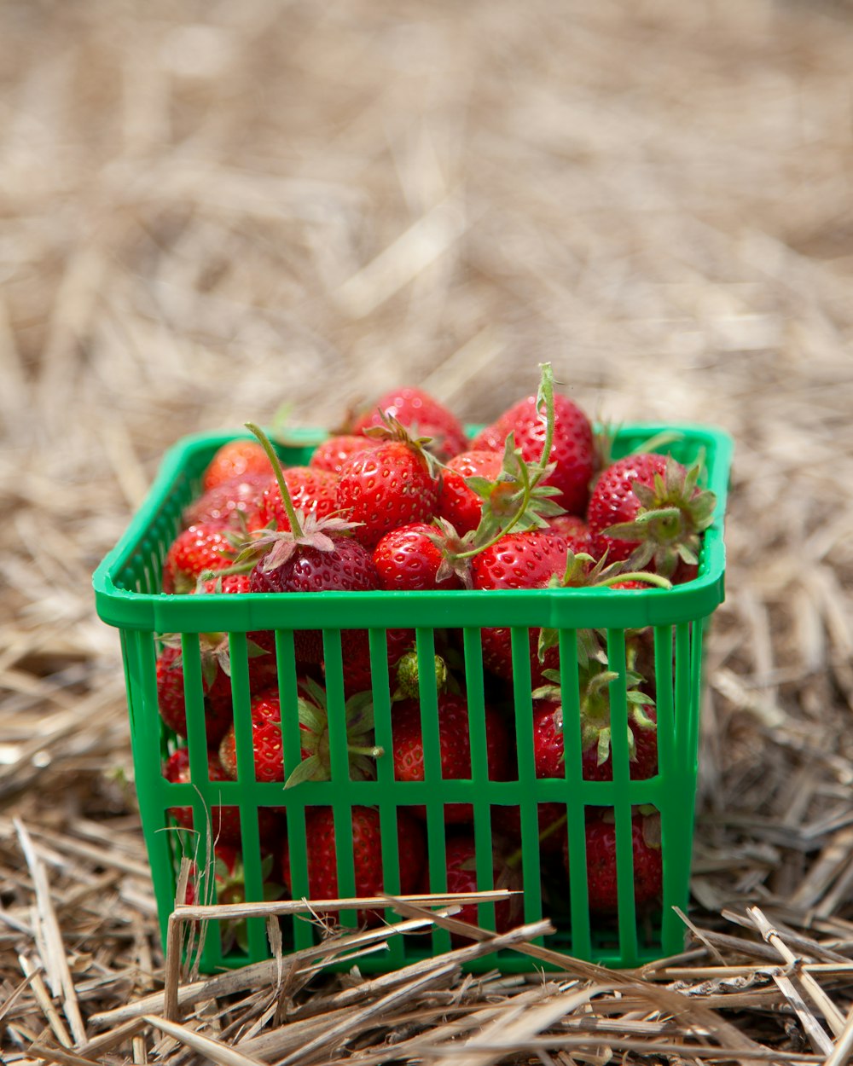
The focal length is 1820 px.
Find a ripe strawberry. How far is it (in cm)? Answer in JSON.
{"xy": [308, 737], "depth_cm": 34.4}
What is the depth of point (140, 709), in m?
0.343
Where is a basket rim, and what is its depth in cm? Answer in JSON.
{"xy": [408, 604], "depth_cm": 33.1}
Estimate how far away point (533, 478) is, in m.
0.349
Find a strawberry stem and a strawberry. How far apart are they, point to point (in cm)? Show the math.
Strawberry stem: pixel (524, 467), depth ≈ 34.5 cm
Strawberry: pixel (308, 566), depth ≈ 34.3 cm
Offset across the image ≈ 4.5 cm
Depth offset = 34.5 − 34.3 = 0.2 cm
Distance = √(offset across the image² + depth offset²) = √(4.5² + 0.2²) = 4.5 cm
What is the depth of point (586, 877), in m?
0.351
